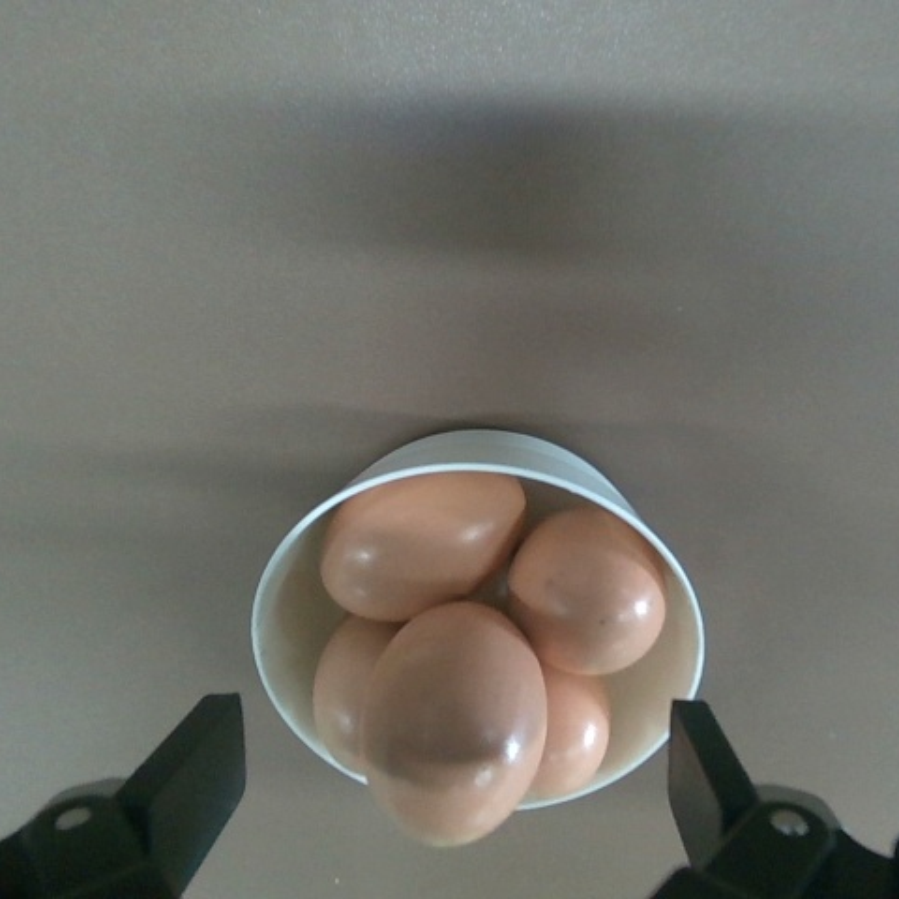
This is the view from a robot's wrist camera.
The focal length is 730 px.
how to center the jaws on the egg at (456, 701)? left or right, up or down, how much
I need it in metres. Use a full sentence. Aiming the tool tip at the egg at (456, 701) without moving forward requires 0.002 m to the left and 0.004 m up.
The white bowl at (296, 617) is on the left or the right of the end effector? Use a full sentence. Horizontally, the white bowl is offset from the gripper to the left.
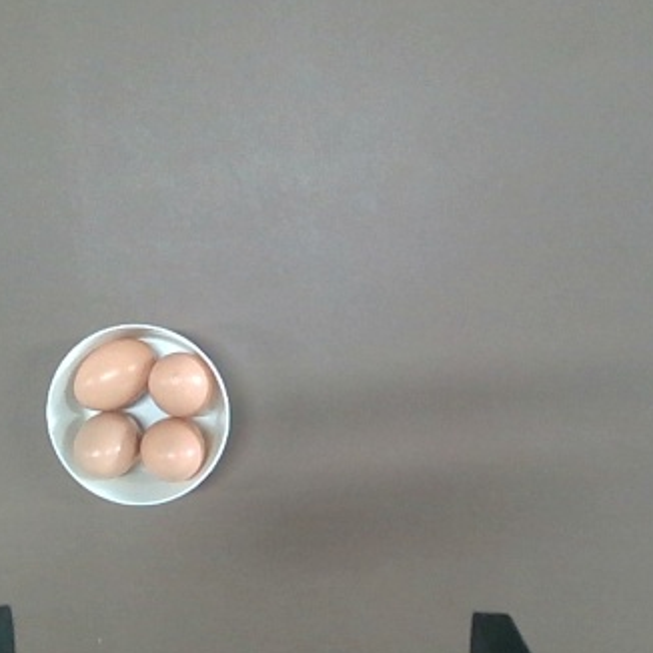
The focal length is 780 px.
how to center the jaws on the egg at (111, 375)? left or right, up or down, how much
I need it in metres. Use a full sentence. Aiming the tool tip at the egg at (111, 375) without moving forward requires 0.110 m to the left and 0.002 m up.
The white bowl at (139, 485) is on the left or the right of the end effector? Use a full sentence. Horizontally, the white bowl is offset from the gripper to the left.
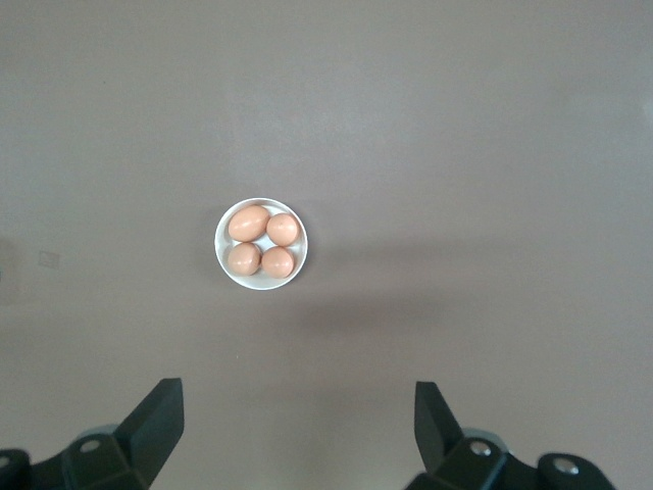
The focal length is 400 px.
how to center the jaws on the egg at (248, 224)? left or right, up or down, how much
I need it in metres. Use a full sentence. Aiming the tool tip at the egg at (248, 224) without moving forward requires 0.089 m to the left and 0.048 m up.
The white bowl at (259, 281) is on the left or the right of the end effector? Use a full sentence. Horizontally, the white bowl is offset from the gripper to the left.
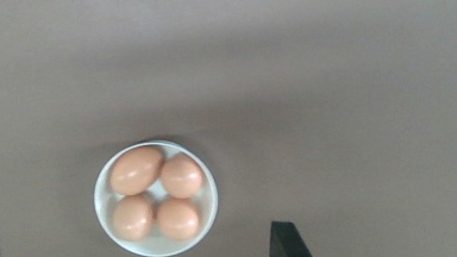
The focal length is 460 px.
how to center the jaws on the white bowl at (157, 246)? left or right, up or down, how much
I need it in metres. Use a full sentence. Aiming the tool tip at the white bowl without moving forward requires 0.001 m to the right and 0.158 m down.
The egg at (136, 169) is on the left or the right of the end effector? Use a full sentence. Horizontally, the egg at (136, 169) is offset from the gripper to the left.
